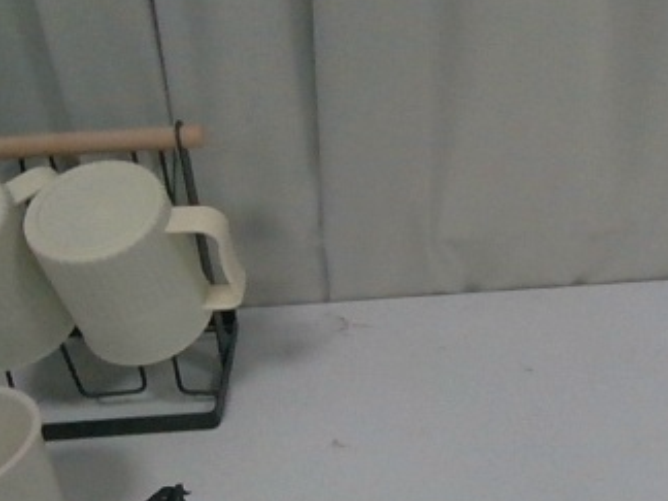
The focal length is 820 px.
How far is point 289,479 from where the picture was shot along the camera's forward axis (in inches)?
19.06

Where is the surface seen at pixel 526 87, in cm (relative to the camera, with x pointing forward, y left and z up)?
(55.9, -13.2, 11.1)

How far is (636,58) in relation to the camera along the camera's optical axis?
547mm

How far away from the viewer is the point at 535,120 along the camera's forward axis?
572 mm

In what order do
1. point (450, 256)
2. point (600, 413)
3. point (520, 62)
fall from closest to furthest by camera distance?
point (600, 413), point (520, 62), point (450, 256)

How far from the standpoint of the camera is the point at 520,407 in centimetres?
52.6

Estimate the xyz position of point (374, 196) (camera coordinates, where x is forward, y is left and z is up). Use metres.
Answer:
(0.603, -0.030, 0.038)

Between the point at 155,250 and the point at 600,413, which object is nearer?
the point at 155,250

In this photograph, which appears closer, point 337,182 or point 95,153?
point 95,153

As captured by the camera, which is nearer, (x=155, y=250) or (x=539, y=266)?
(x=155, y=250)

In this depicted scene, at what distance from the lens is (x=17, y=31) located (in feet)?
1.793

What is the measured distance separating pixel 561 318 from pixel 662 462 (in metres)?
0.168

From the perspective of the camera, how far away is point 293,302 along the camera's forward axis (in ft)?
2.167

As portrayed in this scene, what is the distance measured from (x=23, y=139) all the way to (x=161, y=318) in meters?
0.138

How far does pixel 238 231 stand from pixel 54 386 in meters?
0.166

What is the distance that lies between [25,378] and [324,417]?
209 millimetres

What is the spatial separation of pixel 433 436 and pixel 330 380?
93 mm

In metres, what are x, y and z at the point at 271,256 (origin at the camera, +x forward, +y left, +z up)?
(0.634, 0.046, -0.006)

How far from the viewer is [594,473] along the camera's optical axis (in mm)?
468

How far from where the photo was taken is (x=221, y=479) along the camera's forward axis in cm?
48.9

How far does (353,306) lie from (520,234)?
0.143m

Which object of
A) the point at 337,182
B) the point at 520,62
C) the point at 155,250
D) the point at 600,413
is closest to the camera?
the point at 155,250

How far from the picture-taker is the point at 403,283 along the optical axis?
65.3 centimetres
